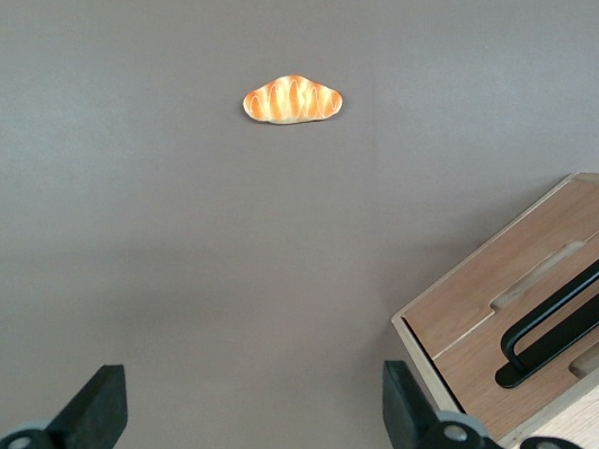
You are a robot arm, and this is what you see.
how far is the black bar handle off the gripper centerline, left or right? -> Around 275 millimetres to the right.
Along the approach direction, how far is the black bar handle past the fingertips? -> Approximately 203 millimetres.
